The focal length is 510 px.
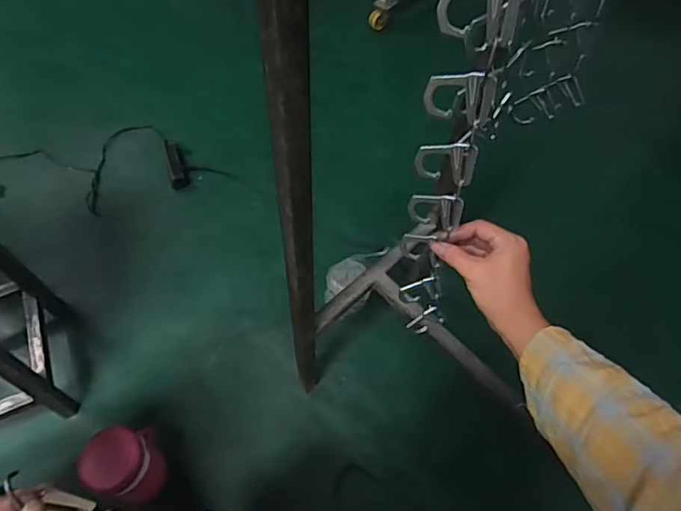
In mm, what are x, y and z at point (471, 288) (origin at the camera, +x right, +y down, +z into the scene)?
(124, 29, 491)

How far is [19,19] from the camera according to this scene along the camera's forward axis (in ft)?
5.87

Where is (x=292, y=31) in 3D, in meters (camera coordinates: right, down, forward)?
(-0.037, -0.170, 0.373)

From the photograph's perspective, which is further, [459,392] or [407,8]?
[407,8]

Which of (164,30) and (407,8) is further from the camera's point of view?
(164,30)

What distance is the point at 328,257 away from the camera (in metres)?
1.48

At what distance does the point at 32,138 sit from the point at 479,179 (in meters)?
1.38

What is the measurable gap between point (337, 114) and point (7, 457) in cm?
124.5

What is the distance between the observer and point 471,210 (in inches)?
62.33

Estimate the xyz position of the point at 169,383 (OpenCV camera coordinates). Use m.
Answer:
(-0.408, 0.299, 1.273)

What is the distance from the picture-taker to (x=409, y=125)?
1.53 metres

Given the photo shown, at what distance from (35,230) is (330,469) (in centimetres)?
101.5

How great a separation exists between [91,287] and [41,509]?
1161 millimetres

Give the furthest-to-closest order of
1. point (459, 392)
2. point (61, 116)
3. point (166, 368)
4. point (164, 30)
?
point (164, 30), point (61, 116), point (166, 368), point (459, 392)

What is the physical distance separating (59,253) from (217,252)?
0.43m

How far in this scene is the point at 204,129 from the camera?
5.847 ft

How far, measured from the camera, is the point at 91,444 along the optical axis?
953 millimetres

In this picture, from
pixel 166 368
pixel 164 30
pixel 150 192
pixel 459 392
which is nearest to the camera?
pixel 459 392

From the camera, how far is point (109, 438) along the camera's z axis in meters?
0.96

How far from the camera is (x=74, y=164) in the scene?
5.087 ft

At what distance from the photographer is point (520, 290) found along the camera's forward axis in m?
0.47

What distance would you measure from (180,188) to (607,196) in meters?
1.39

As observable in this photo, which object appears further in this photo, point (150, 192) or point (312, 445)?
point (150, 192)
